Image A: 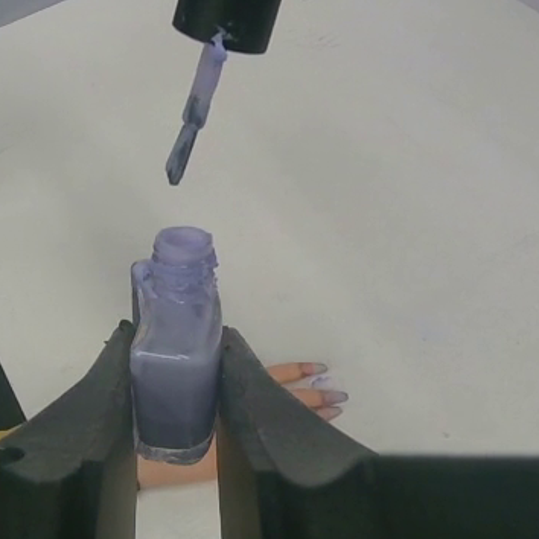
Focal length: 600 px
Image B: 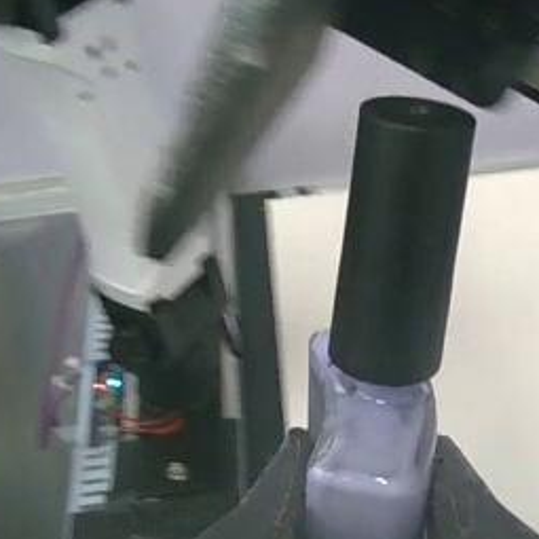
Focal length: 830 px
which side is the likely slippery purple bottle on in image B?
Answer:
right
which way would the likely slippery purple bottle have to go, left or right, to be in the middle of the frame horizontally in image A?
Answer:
right
